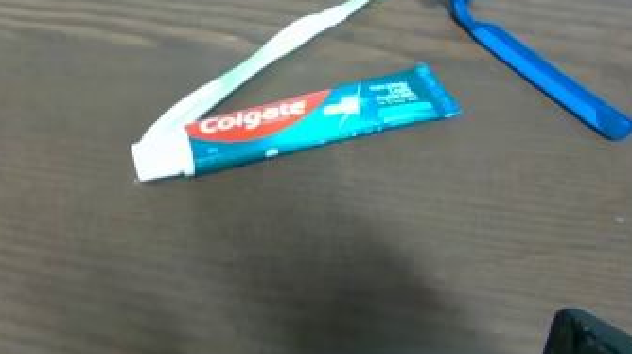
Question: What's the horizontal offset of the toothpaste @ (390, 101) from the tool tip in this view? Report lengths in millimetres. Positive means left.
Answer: -69

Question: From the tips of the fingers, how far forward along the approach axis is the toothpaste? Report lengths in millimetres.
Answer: 182

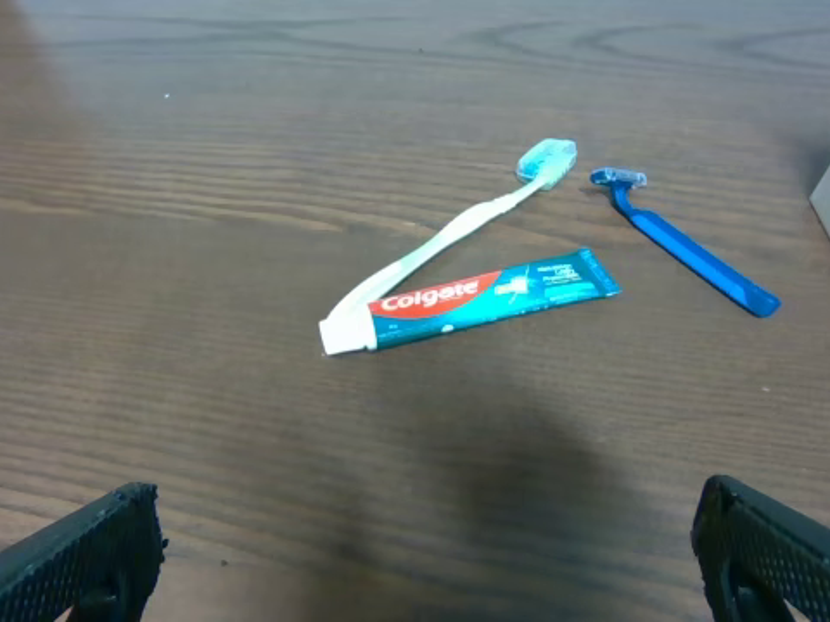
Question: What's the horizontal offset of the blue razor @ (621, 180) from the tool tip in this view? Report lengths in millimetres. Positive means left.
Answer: -119

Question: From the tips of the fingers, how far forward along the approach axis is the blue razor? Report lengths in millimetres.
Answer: 254

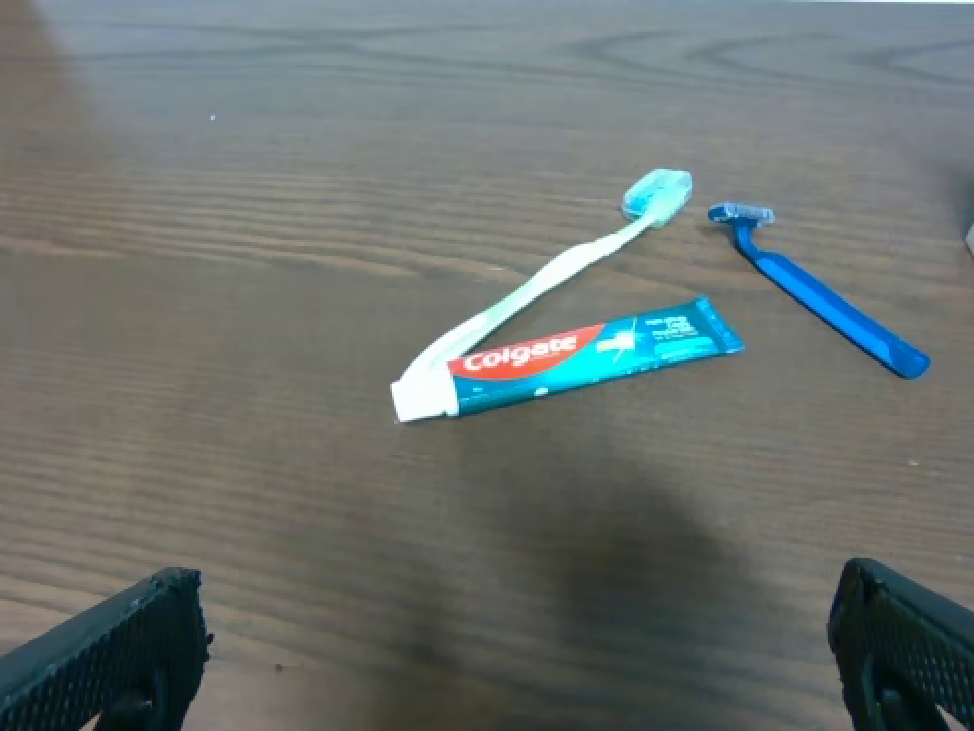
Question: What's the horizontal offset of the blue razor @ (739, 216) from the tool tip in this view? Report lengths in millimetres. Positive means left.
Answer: -116

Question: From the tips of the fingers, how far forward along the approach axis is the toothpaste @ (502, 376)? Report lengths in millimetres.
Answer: 162

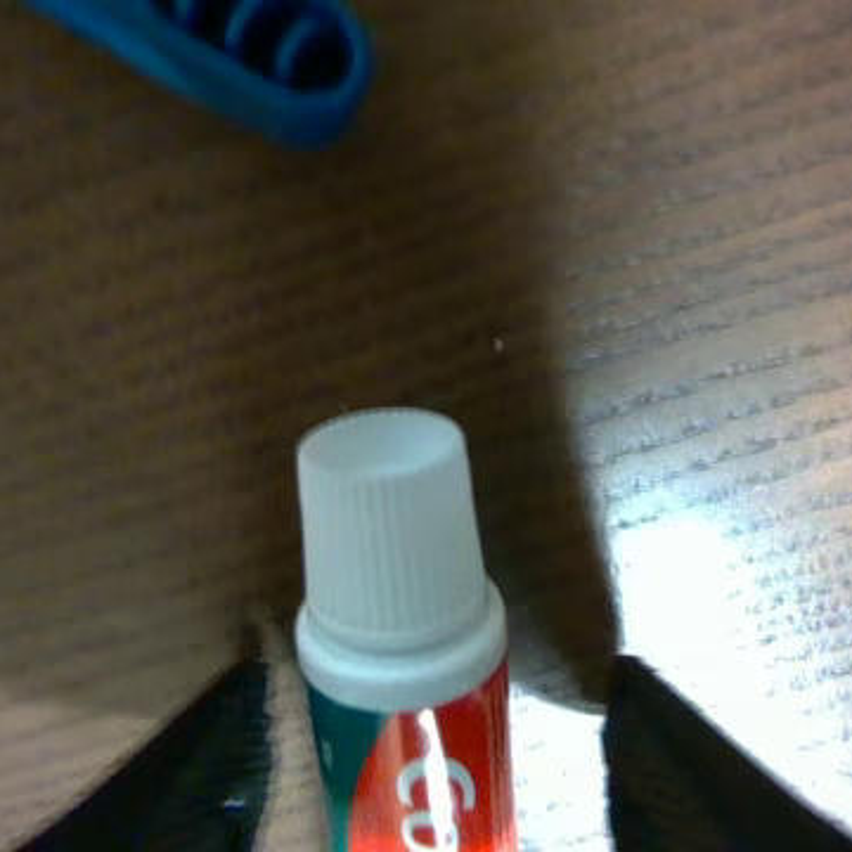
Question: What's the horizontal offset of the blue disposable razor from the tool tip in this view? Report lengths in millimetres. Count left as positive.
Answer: +13

